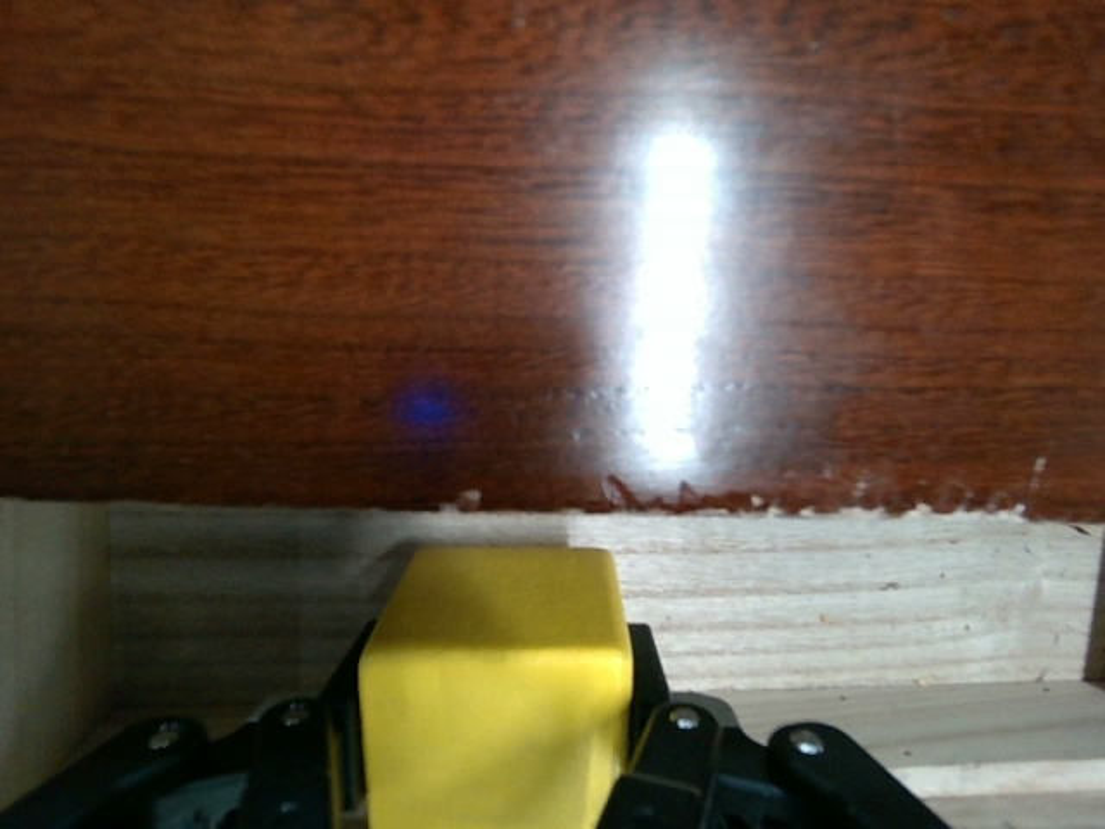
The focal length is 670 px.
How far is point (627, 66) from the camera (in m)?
0.093
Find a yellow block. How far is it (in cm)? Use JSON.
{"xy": [496, 664], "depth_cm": 12.0}
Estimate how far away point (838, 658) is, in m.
0.203
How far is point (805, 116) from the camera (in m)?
0.096
